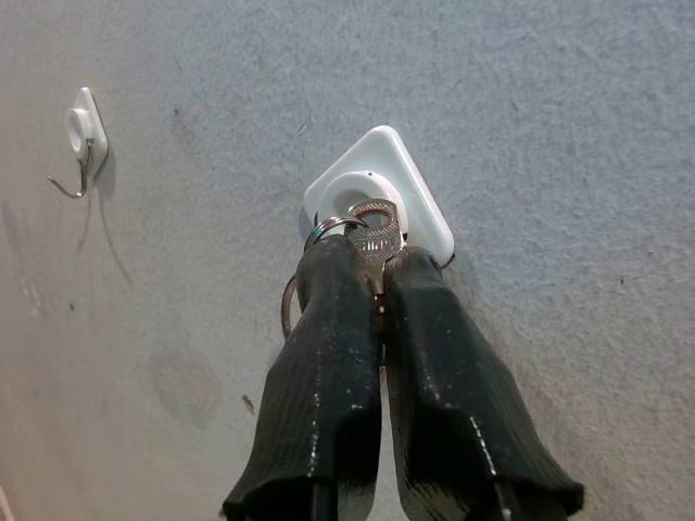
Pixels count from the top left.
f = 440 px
Input: What's the depth of point x=74, y=341 in this frame in centimetres?
Output: 36.0 cm
Input: Now determine: point x=425, y=110 or point x=137, y=375, which is farther from the camera?
Output: Point x=137, y=375
Input: Length of the straight line joining point x=203, y=418 and point x=74, y=341 in centimetres?
Output: 19.4 cm
Input: camera-to-point x=203, y=418 minus camera-to-point x=203, y=157 in centimetres?
Output: 4.3 cm
Input: Range to point x=455, y=72 in centimetres?
Output: 11.0 cm
Input: Point x=203, y=157 to point x=645, y=29, how far in centimetres?
Output: 16.0 cm
